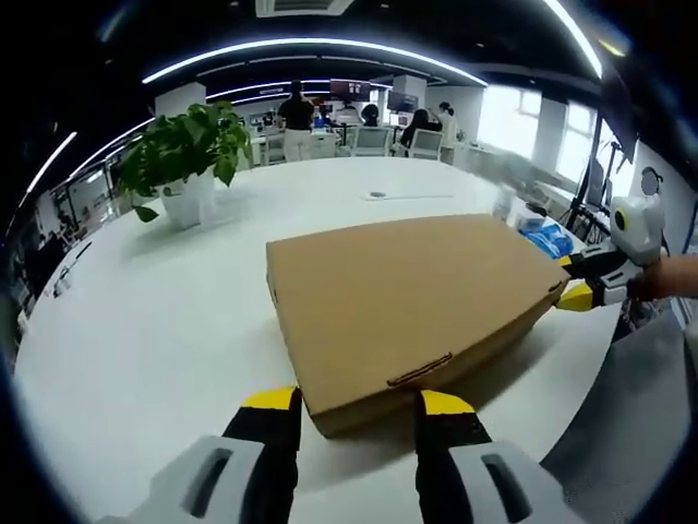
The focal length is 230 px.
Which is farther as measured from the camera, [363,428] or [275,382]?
[275,382]

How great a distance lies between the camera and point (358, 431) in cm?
16.0

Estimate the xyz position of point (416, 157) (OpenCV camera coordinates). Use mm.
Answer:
(761, -1721, 2709)

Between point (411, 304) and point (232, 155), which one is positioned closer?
point (411, 304)

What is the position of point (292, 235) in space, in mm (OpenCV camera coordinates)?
(-119, -88, 391)

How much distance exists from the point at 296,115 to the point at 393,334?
9.345 ft

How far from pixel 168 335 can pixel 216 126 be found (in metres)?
0.410

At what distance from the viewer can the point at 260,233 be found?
395 millimetres

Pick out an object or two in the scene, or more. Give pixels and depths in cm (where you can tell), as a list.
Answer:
- potted plant [185, 153]: 28.9 cm
- white table [142, 317]
- shoe box [409, 308]: 13.5 cm

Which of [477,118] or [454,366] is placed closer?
[454,366]

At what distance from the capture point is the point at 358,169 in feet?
2.566

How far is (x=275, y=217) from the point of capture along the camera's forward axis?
44.7 centimetres

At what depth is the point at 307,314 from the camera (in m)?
0.130

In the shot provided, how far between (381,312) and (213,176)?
1.771 feet

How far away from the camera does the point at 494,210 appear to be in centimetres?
37.5

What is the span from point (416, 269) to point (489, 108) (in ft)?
18.269

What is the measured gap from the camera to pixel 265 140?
91.13 inches

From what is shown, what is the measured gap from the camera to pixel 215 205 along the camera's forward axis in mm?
521
